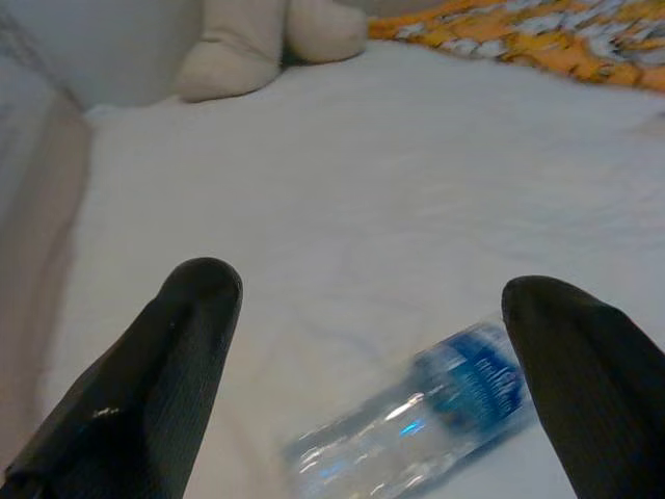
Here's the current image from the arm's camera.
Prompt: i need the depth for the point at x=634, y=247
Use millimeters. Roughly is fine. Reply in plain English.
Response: Roughly 389 mm.

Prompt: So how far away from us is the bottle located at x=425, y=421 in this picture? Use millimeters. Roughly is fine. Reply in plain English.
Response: Its depth is about 264 mm.

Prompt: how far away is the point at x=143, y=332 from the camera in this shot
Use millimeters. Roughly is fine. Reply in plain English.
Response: Roughly 70 mm from the viewpoint.

